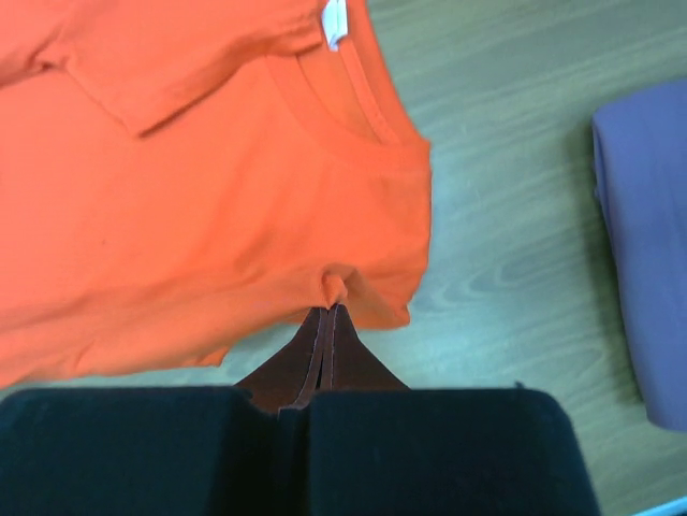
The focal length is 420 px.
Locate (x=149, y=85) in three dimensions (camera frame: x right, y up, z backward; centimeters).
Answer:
(-13.8, 12.2, -29.3)

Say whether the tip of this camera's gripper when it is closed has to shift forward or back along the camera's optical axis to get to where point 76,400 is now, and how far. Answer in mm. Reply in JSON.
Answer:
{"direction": "back", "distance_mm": 115}

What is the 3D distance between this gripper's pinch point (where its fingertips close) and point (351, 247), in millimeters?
145

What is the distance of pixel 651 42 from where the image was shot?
0.994 feet

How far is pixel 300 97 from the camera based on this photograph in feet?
0.973

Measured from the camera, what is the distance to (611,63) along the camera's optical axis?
302 mm

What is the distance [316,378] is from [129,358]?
235 mm

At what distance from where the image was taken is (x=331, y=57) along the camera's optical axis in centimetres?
29.8

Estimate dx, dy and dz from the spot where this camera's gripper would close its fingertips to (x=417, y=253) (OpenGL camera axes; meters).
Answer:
(0.054, 0.024, -0.138)

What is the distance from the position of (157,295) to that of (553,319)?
0.280 m

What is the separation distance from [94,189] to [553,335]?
34.0 cm

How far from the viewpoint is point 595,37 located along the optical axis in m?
0.302

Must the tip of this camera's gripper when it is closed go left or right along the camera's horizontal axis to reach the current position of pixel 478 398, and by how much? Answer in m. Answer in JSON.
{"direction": "right", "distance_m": 0.017}

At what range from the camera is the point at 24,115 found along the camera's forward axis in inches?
11.53

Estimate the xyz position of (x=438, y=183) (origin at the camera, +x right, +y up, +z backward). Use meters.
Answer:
(0.065, 0.054, -0.298)

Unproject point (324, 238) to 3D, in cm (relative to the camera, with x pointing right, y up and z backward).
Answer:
(-1.5, 1.5, -29.2)

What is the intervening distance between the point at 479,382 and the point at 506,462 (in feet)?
0.955

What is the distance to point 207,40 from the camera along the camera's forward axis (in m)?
0.296

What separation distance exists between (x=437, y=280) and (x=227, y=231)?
0.151m

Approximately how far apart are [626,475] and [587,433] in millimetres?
41

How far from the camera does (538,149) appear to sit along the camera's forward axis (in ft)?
0.984

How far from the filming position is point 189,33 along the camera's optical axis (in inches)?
11.64
